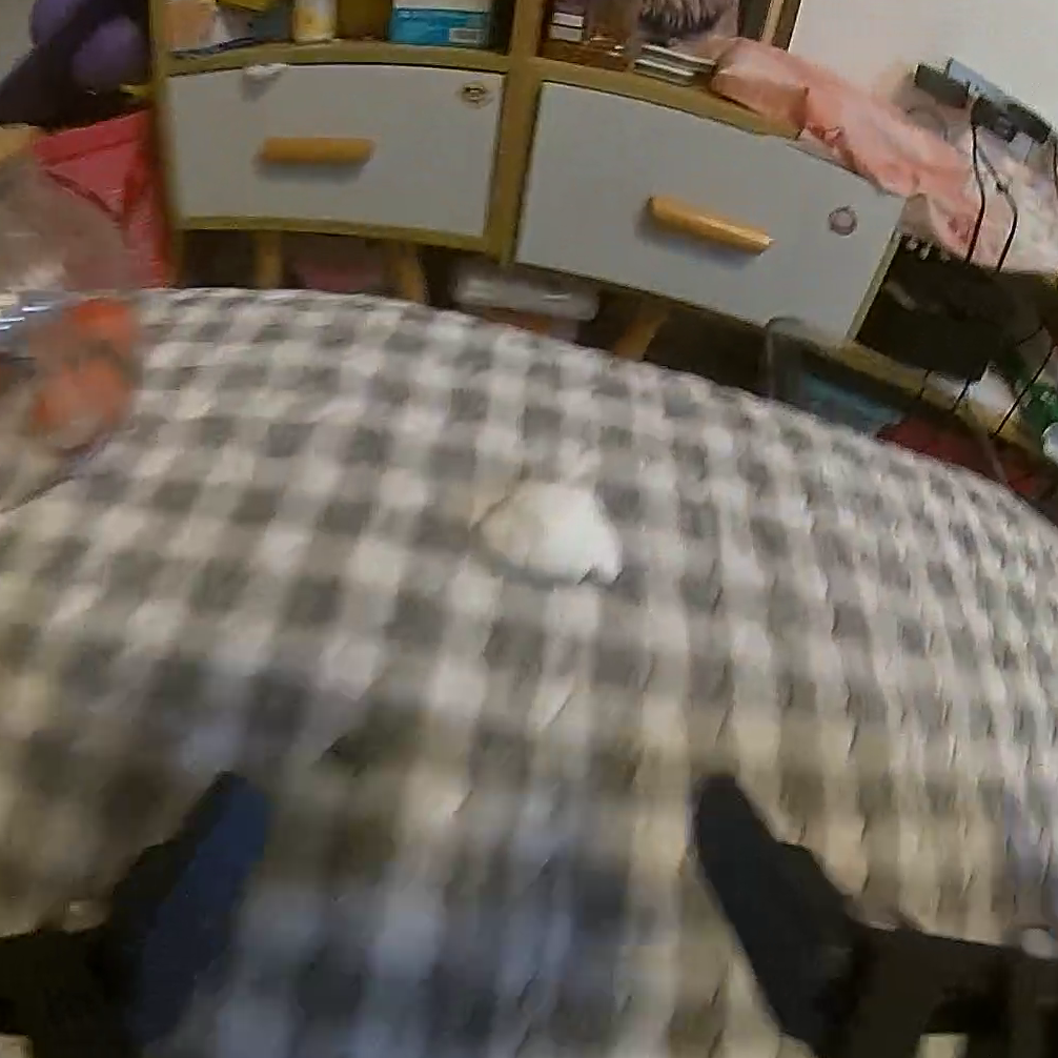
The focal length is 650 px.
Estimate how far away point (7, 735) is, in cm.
14.8
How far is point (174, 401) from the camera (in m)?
0.230
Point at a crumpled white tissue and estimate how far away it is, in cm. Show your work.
Location: (553, 532)
Edges: (480, 522), (618, 539)
Size in pixels = √((618 − 480)² + (539 − 522)²) = 139 px
Actual size ≈ 4.4 cm
Distance from the camera = focal length × actual size ÷ size in pixels = 650 × 4.4 ÷ 139 = 20.6 cm
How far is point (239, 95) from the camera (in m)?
0.465
